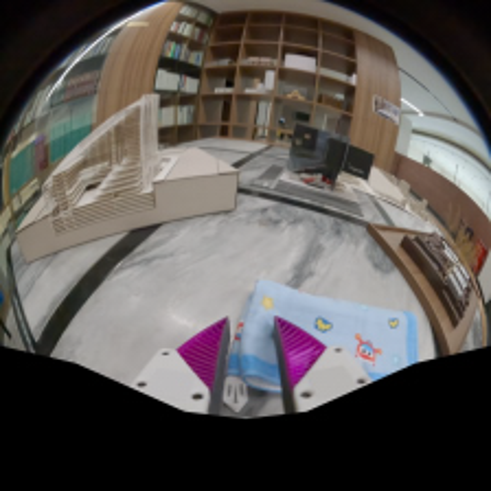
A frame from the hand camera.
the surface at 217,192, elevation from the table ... 4.9 centimetres
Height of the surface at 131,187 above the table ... 8.8 centimetres
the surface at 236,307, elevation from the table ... 0.0 centimetres
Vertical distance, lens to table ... 19.4 centimetres
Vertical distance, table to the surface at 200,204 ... 2.9 centimetres
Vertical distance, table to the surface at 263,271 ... 0.0 centimetres
